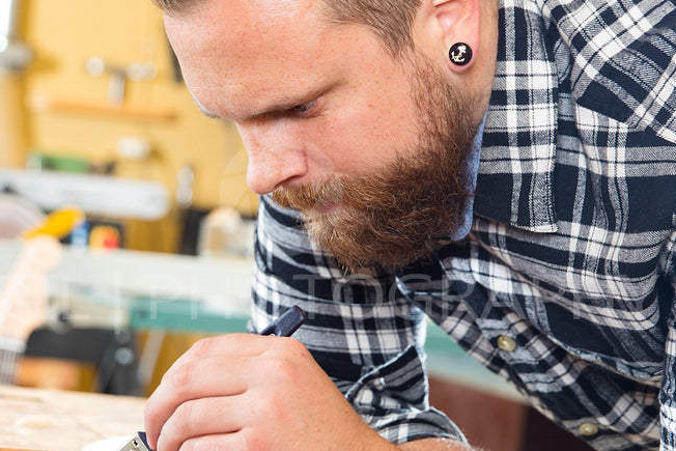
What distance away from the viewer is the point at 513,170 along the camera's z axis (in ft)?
3.25

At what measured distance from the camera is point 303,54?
3.10 feet

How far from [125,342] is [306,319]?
6.98 feet

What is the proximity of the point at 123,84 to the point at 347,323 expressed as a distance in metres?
4.41

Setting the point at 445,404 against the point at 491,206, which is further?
the point at 445,404

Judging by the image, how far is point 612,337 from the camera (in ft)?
3.44

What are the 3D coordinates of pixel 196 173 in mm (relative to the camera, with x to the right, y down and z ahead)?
(-580, -212, 5557)

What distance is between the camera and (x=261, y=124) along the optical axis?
983 mm

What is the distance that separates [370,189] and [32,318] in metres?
1.30

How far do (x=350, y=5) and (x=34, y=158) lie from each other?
3.87 meters

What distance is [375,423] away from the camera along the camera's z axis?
45.9 inches

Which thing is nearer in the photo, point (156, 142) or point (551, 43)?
point (551, 43)

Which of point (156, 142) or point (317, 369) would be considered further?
point (156, 142)

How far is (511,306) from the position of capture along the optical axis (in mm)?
1114

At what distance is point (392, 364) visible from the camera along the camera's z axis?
1.22 metres

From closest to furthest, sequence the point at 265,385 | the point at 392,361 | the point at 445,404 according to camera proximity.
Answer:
1. the point at 265,385
2. the point at 392,361
3. the point at 445,404

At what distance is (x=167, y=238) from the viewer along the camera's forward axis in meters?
5.43

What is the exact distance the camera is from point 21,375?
4.39 metres

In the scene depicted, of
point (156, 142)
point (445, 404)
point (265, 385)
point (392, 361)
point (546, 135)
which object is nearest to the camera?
point (265, 385)

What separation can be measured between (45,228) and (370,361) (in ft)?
3.99

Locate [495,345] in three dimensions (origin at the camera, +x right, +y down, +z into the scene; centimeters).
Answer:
(13, 10, 117)

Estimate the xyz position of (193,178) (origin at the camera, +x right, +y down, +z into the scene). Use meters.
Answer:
(-0.59, -0.19, 5.52)

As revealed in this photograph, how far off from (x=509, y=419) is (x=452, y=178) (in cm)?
252
